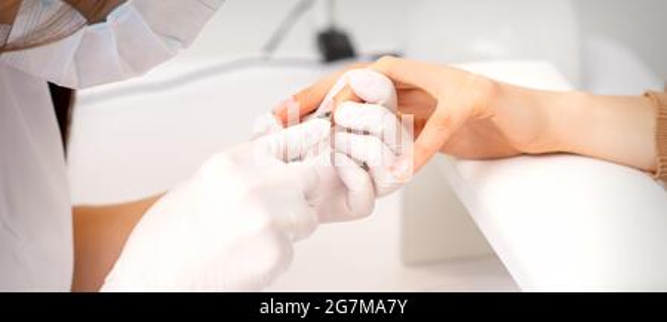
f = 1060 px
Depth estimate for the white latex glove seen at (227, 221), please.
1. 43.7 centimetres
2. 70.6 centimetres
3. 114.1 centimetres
2
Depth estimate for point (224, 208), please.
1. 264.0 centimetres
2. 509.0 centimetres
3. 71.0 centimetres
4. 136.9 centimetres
3
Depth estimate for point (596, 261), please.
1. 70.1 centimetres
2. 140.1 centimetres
1
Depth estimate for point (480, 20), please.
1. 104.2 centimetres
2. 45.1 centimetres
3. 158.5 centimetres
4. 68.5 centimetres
1
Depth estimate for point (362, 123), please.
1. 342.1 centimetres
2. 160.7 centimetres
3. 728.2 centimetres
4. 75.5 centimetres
4
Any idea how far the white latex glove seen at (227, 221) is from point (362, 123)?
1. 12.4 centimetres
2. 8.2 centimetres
1
